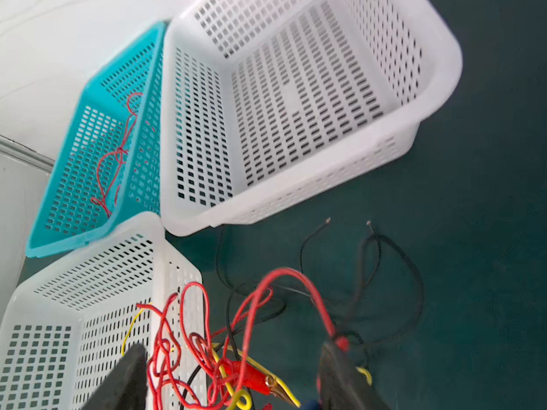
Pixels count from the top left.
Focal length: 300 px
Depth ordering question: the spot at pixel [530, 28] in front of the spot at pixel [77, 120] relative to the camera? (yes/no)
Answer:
Yes
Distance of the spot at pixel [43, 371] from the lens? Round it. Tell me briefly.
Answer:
Roughly 0.40m.
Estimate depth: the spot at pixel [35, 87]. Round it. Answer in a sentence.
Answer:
That's 0.56m.
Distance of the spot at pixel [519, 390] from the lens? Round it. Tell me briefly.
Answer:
About 0.21m.
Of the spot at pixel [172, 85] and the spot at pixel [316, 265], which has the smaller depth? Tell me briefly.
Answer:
the spot at pixel [316, 265]
